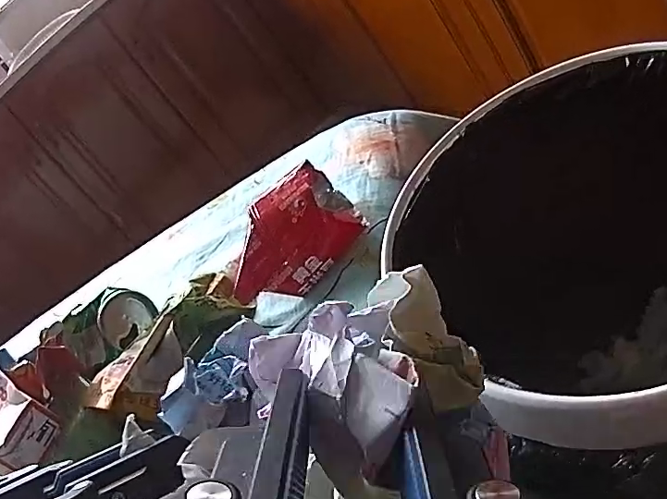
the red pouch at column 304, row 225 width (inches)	2
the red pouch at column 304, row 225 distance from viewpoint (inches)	12
